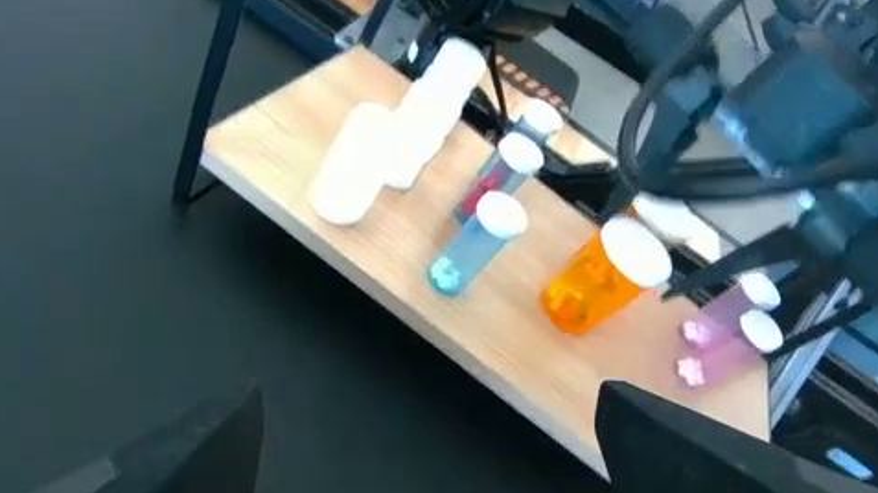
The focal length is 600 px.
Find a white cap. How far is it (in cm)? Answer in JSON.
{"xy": [637, 252], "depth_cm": 33.3}
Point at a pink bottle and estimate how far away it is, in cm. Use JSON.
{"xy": [707, 366], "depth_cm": 38.7}
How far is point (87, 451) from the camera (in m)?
0.25
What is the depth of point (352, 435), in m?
0.31
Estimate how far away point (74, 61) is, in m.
0.37
